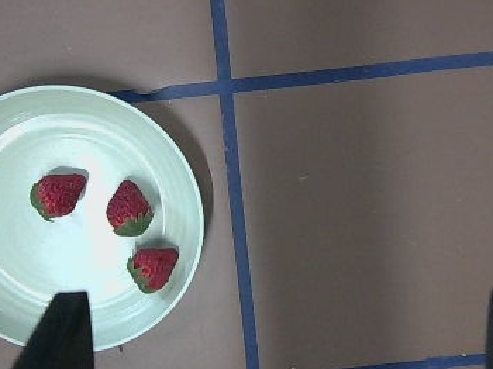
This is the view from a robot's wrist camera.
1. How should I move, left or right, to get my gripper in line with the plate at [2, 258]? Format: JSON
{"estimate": "left"}
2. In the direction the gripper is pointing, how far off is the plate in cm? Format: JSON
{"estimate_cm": 29.0}
